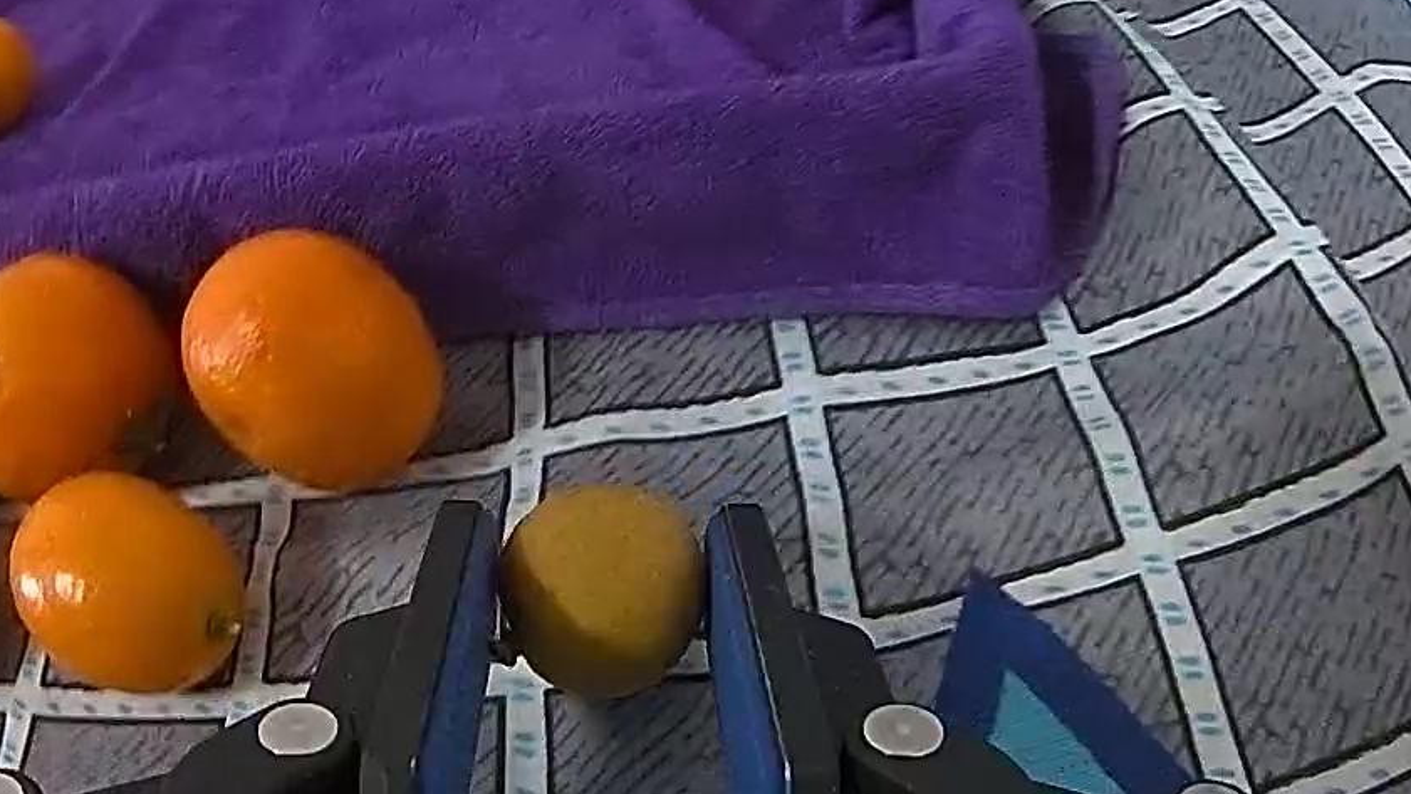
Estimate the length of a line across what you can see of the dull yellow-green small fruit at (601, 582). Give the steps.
True span: about 2.4 cm
Endpoints: (601, 487), (601, 699)
Apparent span = 699 - 487 = 212 px
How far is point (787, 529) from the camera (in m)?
0.135
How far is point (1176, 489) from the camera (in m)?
0.122
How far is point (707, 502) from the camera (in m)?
0.140
